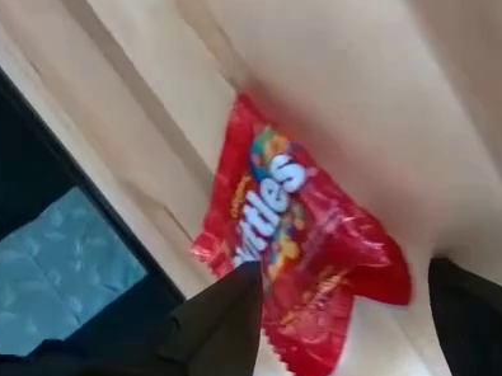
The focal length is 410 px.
Question: Would you say the red candy packet seen at column 300, row 259 is left or right of the gripper?
Answer: left

Question: Range to the red candy packet seen at column 300, row 259? [centimetres]
Answer: 11.0

